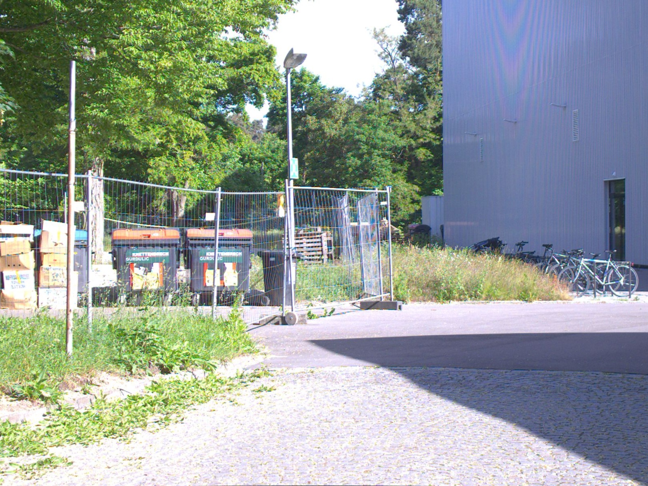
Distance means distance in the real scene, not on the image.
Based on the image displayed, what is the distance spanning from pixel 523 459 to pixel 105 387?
15.6 ft

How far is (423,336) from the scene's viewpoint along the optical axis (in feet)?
60.3

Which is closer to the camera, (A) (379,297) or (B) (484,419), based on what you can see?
(B) (484,419)

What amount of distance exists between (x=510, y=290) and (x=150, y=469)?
19.4 m

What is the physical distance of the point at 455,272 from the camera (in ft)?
88.9

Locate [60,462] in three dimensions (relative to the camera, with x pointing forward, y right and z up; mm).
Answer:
(8658, -1649, -1362)

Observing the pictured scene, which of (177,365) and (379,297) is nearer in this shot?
(177,365)

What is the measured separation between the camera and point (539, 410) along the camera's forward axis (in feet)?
37.0

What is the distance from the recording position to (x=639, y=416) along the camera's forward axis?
36.1 ft

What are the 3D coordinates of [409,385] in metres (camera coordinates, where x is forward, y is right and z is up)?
(12.82, 0.79, -1.31)

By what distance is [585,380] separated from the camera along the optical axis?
13.3 metres

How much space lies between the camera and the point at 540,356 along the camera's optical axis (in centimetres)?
1540

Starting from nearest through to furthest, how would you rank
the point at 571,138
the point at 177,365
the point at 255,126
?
the point at 177,365
the point at 571,138
the point at 255,126

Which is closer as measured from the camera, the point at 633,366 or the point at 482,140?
the point at 633,366

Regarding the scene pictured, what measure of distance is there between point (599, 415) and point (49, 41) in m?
19.3

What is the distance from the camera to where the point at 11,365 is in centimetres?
1192

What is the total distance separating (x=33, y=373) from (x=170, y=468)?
3.42 meters

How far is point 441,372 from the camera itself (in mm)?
13926

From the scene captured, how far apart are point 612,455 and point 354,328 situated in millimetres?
10849

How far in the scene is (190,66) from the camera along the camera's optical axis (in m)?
24.9

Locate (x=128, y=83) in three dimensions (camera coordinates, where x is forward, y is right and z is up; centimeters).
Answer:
(2584, -364, 295)

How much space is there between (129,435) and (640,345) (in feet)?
29.3

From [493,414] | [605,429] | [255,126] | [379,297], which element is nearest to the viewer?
[605,429]
